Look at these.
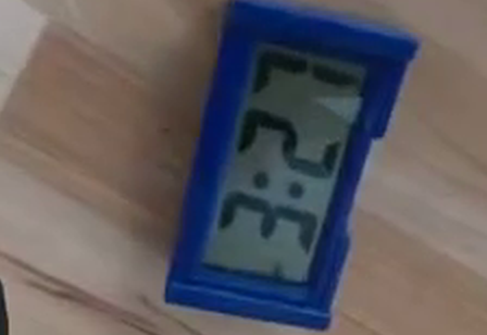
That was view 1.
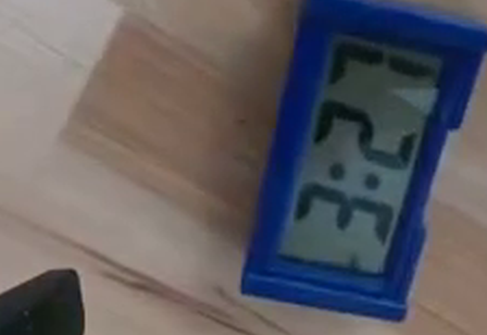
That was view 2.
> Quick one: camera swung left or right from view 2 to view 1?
right
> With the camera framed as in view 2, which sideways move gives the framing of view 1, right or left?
right
